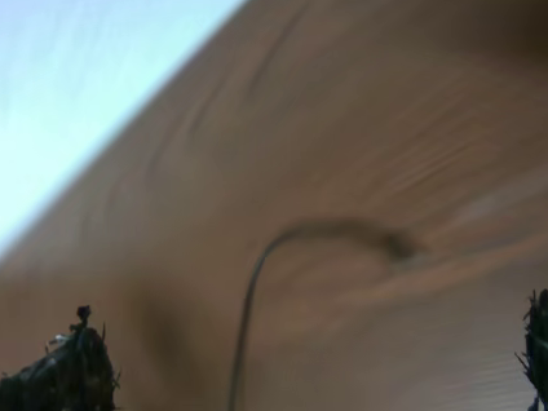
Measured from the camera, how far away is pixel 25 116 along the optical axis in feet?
1.812

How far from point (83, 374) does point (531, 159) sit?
0.262 m

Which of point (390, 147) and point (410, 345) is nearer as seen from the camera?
point (410, 345)

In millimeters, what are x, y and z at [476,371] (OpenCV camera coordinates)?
(129, 106, 259)

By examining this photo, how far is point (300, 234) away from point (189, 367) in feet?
0.665

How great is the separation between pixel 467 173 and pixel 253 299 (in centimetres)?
22.2

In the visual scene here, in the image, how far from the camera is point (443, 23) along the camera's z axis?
295 mm

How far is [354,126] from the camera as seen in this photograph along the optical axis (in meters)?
0.339

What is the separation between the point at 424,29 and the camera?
305 mm

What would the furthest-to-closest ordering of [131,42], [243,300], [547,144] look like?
[131,42] → [243,300] → [547,144]

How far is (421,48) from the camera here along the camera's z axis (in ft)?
0.999

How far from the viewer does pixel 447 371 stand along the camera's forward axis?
0.891 feet

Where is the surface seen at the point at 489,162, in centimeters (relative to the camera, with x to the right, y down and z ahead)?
(14.1, -2.8, 26.5)

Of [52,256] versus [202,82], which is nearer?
[202,82]

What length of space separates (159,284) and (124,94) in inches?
9.85

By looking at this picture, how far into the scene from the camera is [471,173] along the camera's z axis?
0.272 metres

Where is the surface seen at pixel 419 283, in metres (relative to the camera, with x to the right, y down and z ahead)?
(0.103, 0.055, 0.290)

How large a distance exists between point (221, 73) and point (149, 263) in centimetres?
24.2

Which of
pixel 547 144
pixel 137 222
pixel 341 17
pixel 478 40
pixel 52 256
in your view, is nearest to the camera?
pixel 547 144

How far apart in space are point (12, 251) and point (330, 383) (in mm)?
761

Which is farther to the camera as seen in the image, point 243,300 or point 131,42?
point 131,42

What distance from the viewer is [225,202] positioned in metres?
0.438

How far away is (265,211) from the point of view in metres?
0.398
